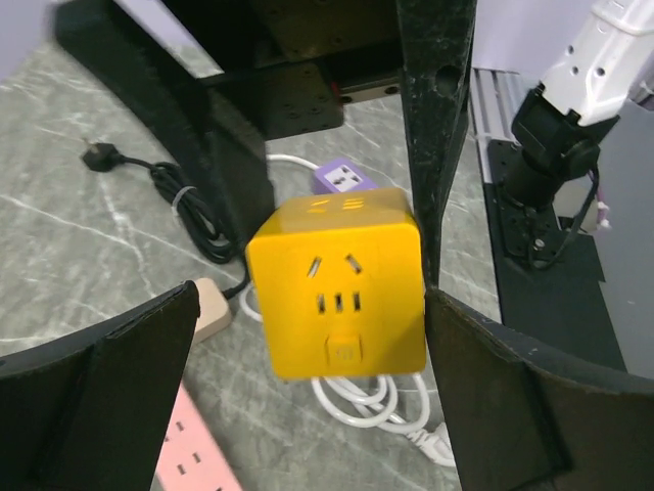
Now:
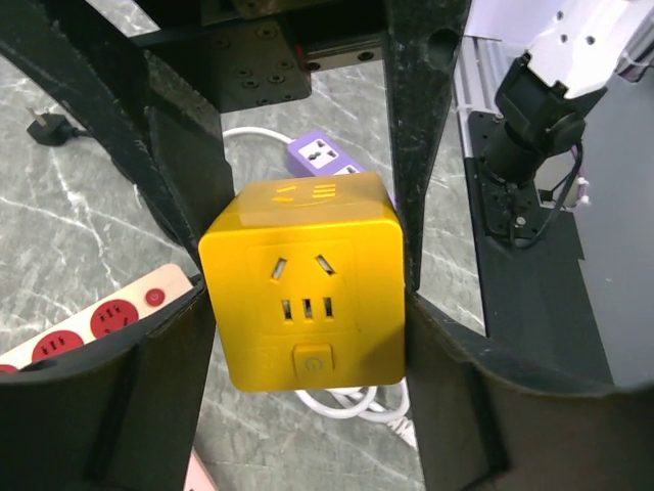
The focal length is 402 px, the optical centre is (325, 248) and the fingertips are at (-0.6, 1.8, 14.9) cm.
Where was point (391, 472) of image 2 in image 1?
[411, 484]
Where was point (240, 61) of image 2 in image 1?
[285, 96]
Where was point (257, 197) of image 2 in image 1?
[295, 209]
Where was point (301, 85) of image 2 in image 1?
[336, 115]
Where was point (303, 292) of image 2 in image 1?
[334, 288]
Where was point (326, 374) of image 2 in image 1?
[354, 364]
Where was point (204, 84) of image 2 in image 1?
[255, 115]
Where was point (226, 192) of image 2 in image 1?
[269, 205]
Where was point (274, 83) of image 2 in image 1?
[312, 114]
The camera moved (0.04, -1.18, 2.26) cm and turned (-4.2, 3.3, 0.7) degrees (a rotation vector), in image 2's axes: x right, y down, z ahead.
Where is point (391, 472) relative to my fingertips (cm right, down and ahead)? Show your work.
In image 1: (411, 484)
Lens distortion: small
Without the rotation = (411, 484) rotated by (4.2, -3.3, -0.7) degrees = (387, 443)
Disparity in y = 443 - 472 = -29 px
Pixels from centre = 443 - 248 = 195 px
Depth = (focal length · move down - pixels from centre · move ahead) / disparity = (402 · (-1.18) - 195 · 2.26) / (-29) = (-474.36 - 440.7) / (-29) = -915.06 / (-29) = 31.6 cm
Right of the camera ≈ 5.3 cm
Down from the camera ≈ 17.8 cm
Offset = (right, down, depth) - fingertips = (5.3, 17.8, 31.6) - (-0.6, 1.8, 14.9) = (5.9, 16.0, 16.7) cm
Between the fingers? no
